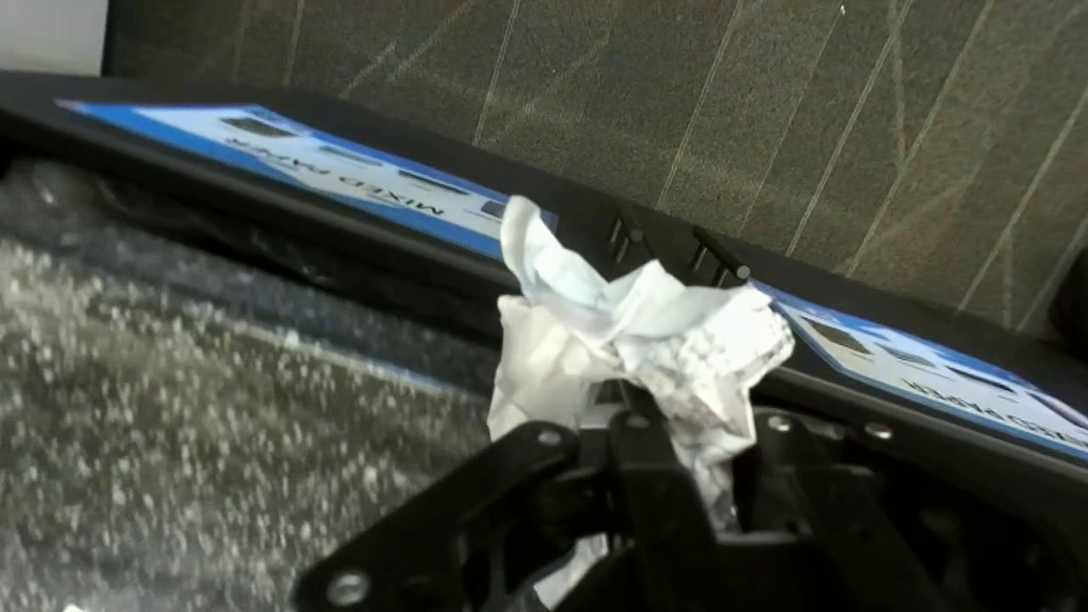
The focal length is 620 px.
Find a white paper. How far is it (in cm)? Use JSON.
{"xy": [693, 341], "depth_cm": 13.9}
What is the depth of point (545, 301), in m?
0.157
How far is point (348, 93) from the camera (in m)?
0.968
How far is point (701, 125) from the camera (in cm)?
96.7
